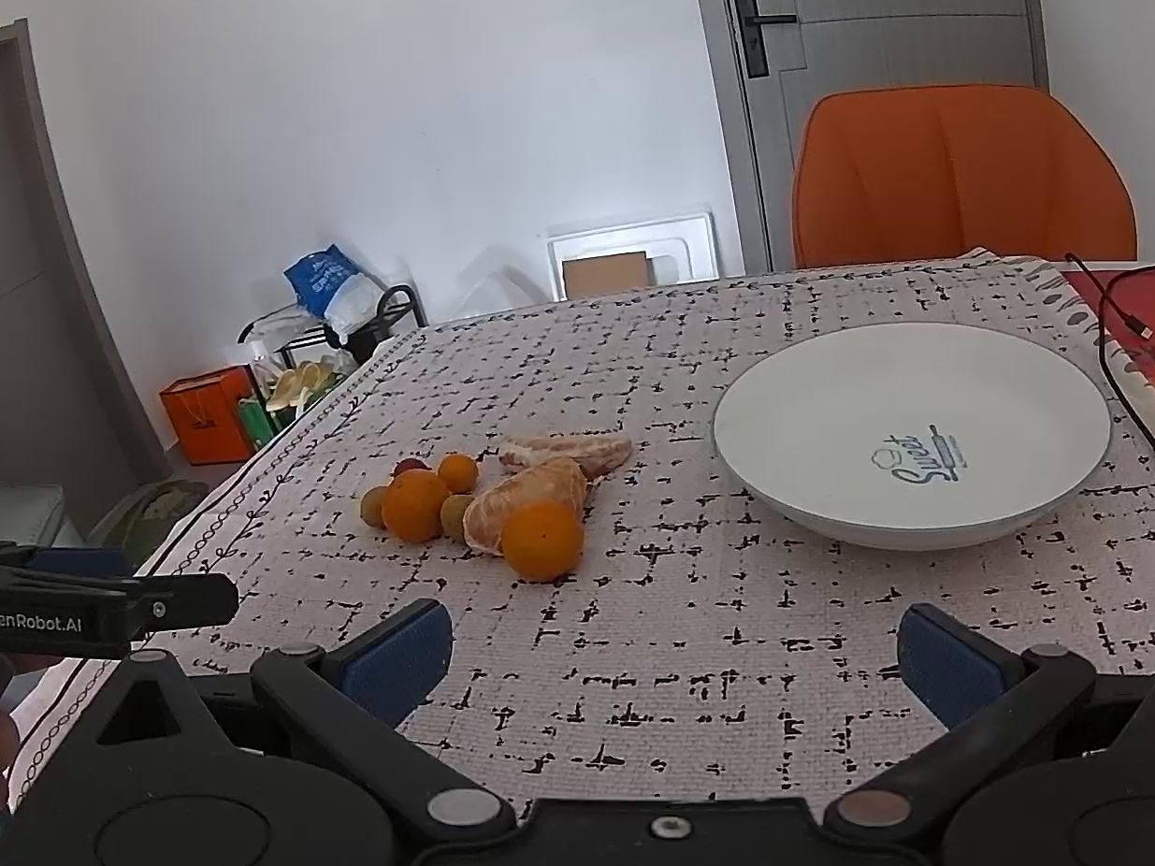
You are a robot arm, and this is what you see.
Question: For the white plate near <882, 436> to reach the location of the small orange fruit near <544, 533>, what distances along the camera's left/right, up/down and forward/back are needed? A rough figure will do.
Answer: left 175 mm; down 45 mm; back 56 mm

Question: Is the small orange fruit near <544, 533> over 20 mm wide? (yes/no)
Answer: yes

